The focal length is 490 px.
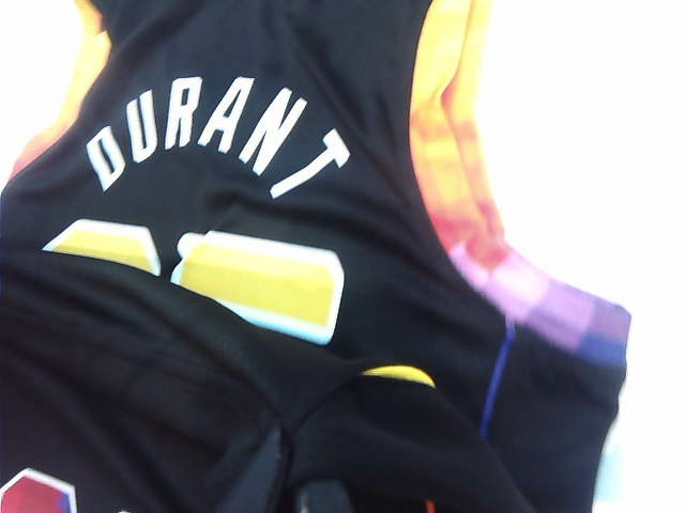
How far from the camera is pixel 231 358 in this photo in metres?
0.214

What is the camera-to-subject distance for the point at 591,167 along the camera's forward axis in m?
0.192

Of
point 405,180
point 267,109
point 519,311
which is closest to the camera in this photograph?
point 519,311

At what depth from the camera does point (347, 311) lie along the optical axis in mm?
216

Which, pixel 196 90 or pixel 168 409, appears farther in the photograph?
pixel 196 90

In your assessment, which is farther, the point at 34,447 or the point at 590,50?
the point at 34,447

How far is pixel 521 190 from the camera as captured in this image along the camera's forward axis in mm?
202

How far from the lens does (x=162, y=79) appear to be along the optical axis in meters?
0.312

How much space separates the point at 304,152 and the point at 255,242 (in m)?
0.053

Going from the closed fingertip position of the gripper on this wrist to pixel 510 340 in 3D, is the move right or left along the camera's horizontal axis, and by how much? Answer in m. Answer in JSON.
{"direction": "right", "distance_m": 0.072}

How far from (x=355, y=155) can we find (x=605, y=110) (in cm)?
10.8

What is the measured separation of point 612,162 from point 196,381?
0.200 metres

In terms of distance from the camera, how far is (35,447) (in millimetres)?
252

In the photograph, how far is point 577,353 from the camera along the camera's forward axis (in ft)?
0.596

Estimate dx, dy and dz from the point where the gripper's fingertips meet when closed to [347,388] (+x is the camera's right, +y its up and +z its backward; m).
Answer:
(0.008, -0.016, -0.096)

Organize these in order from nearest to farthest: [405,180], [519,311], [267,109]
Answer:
1. [519,311]
2. [405,180]
3. [267,109]

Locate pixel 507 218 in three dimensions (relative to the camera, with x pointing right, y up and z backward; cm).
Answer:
(6.6, 1.5, -20.3)

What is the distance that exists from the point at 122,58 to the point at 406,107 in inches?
8.44

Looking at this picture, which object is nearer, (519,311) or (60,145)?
(519,311)

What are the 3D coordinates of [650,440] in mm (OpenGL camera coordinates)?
(105, -65, -170)

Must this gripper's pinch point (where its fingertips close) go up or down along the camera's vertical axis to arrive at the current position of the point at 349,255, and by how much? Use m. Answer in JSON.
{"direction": "up", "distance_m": 0.037}

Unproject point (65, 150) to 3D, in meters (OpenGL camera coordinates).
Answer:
(-0.194, 0.072, -0.335)

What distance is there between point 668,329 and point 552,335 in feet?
0.124

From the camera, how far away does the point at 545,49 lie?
20.9 centimetres

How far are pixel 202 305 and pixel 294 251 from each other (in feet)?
0.172

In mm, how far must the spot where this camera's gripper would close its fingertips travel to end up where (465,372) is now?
112

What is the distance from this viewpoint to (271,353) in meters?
0.212
